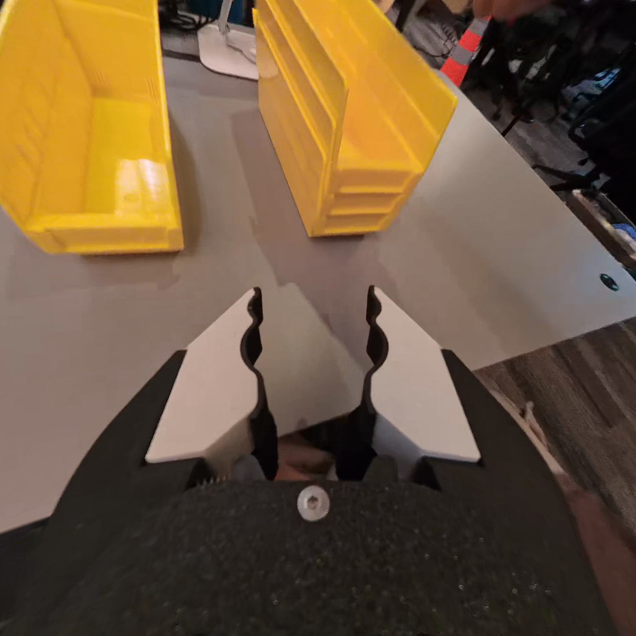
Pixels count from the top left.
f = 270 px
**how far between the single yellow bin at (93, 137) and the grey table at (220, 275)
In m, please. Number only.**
0.228

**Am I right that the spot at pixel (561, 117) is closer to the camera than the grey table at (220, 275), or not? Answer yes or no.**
no

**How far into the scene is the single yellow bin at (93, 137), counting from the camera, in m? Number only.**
0.300

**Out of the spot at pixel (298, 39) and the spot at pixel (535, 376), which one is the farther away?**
spot at pixel (535, 376)

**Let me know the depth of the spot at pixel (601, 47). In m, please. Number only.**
2.331

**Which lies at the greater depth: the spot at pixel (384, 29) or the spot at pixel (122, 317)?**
spot at pixel (384, 29)

